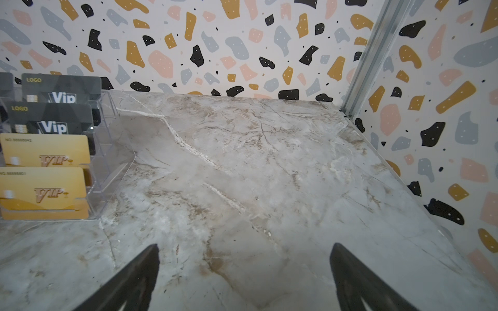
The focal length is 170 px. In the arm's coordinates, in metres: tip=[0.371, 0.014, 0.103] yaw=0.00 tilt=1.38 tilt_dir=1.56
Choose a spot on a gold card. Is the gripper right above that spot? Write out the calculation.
Gold card: at (47, 189)
Going straight down, the gripper lands at: (238, 304)
Gap right in the image ≈ -0.202 m
Gap up in the image ≈ 0.076 m
Image right, in the arm's axes = (cos(yaw), sin(yaw)) = (cos(0.00), sin(0.00)) = (1.000, 0.000)
Image up, in the arm's axes = (-sin(yaw), cos(yaw)) = (0.000, 1.000)
Move = gap right × image right + gap up × image up = -0.202 × (1.000, 0.000) + 0.076 × (0.000, 1.000) = (-0.202, 0.076) m
New position = tip + move = (0.371, 0.014) + (-0.202, 0.076) = (0.169, 0.090) m
Length of the move = √((-0.202)² + 0.076²) = 0.216 m
Lined up (within 0.02 m)? 0.216 ≥ 0.02, so no
